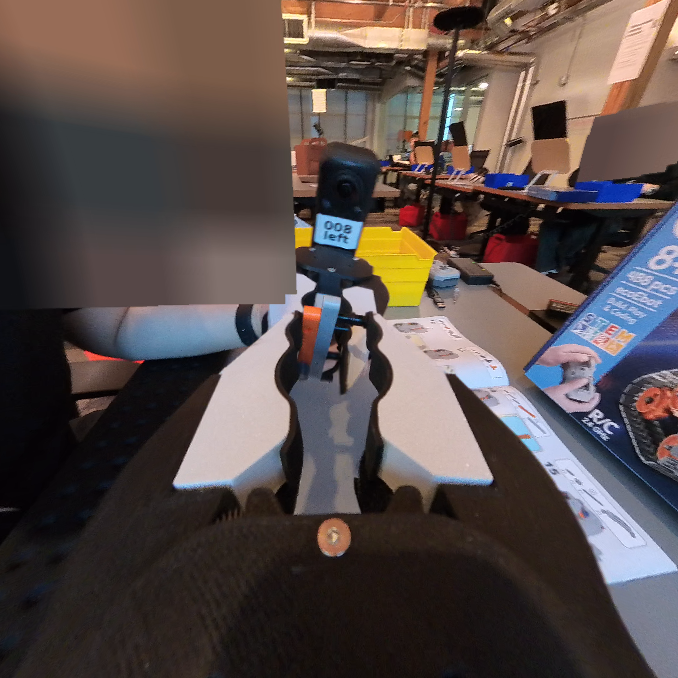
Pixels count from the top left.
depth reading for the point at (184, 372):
0.345 m.
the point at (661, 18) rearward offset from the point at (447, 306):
1.578 m.
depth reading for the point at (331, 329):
0.139 m.
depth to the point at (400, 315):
0.506 m.
